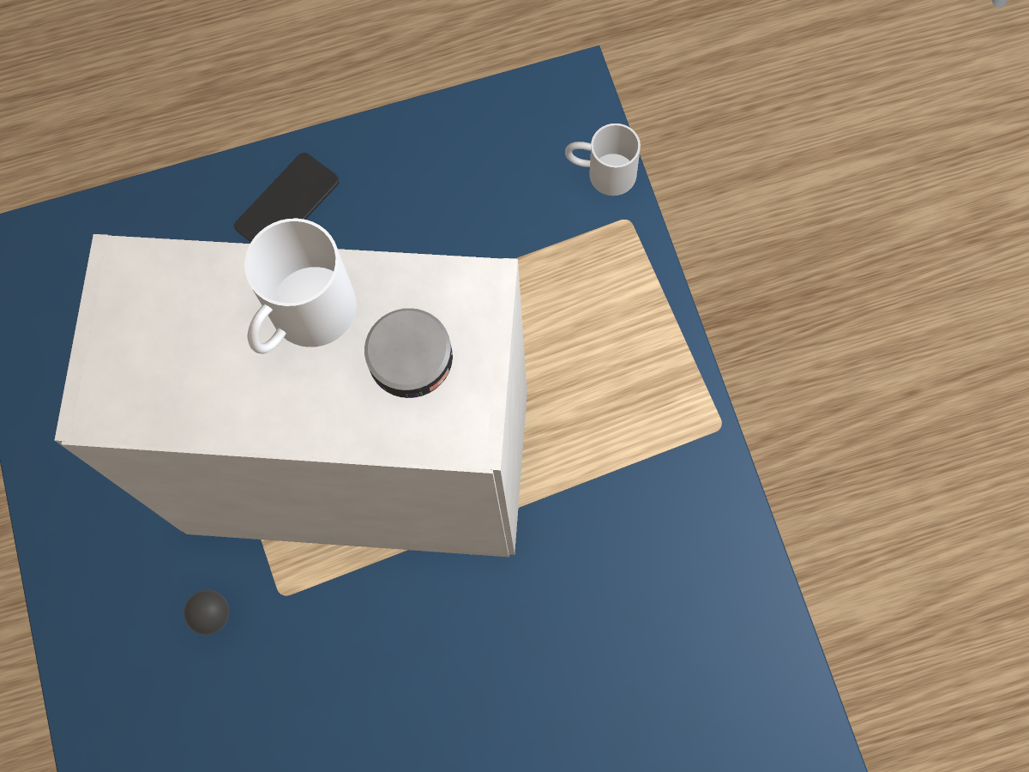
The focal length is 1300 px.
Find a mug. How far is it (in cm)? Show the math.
Position in the image: (611, 153)
Endpoints: (590, 175), (635, 133)
Size in pixels = √((635 - 590)² + (175 - 133)²) = 62 px
Actual size ≈ 8.5 cm
Depth = focal length × actual size / size in pixels = 1300 × 8.5 / 62 = 178.2 cm
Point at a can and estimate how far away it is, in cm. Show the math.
Position in the image: (408, 352)
Endpoints: (397, 309), (419, 396)
Size in pixels = √((419 - 397)² + (396 - 309)²) = 90 px
Actual size ≈ 8.9 cm
Depth = focal length × actual size / size in pixels = 1300 × 8.9 / 90 = 128.6 cm
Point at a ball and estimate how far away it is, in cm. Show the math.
Position in the image: (206, 612)
Endpoints: (183, 612), (228, 612)
Size in pixels = 228 - 183 = 45 px
Actual size ≈ 5.5 cm
Depth = focal length × actual size / size in pixels = 1300 × 5.5 / 45 = 158.9 cm
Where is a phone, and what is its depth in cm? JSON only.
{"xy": [289, 196], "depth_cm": 187.0}
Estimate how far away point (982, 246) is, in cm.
251.1
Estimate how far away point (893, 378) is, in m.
2.436
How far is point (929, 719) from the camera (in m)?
2.249
